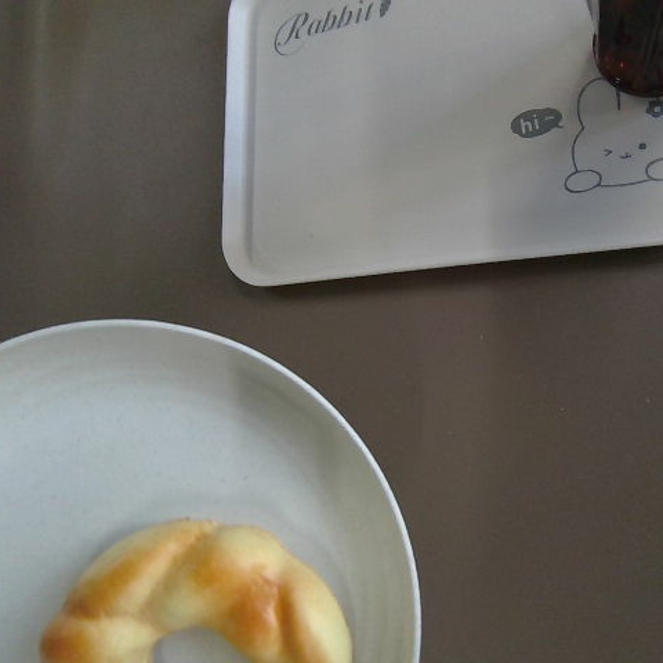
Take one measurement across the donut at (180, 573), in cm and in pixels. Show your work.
Actual span ~ 8.0 cm
Edges: (71, 591), (330, 591)
Apparent span = 330 - 71 = 259 px
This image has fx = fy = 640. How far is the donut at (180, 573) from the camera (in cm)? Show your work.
Depth = focal length * actual span / apparent span = 640 * 8.0 / 259 = 19.8 cm
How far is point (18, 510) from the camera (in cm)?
20.8
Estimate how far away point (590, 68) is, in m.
0.346
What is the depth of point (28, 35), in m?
0.517
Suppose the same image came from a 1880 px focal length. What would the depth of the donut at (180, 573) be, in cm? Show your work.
Depth = focal length * actual span / apparent span = 1880 * 8.0 / 259 = 58.1 cm
